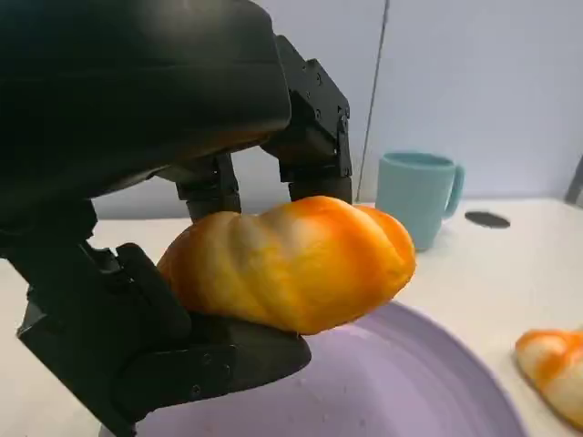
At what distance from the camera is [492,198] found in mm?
520

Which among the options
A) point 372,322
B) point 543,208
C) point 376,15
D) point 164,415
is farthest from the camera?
point 543,208

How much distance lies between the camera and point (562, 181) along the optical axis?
52.8cm

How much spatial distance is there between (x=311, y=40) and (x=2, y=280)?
0.37 m

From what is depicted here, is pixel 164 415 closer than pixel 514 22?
Yes

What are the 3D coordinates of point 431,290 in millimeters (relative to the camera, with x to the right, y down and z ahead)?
(116, 61, 307)

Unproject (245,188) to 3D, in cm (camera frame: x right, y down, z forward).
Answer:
(-6.3, -3.9, 44.7)

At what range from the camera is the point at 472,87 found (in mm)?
436

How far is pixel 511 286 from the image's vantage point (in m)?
0.32

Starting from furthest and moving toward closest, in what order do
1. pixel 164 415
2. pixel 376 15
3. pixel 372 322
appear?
pixel 376 15, pixel 372 322, pixel 164 415

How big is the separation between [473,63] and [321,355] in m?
0.39

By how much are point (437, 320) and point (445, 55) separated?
31.0 centimetres

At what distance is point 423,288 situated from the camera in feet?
1.02

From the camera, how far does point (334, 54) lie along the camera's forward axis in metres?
0.39

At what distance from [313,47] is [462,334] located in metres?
0.32

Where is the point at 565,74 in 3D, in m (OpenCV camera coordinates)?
(0.341, -0.186, 0.450)

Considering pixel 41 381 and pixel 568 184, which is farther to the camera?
pixel 568 184

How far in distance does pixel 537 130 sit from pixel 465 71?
0.484 ft

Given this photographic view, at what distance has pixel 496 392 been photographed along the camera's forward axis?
7.10 inches

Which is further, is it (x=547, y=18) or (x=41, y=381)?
(x=547, y=18)

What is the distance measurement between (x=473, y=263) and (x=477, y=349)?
12.7cm

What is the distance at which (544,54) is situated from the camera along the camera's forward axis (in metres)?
0.43

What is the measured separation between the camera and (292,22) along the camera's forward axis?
1.219 feet
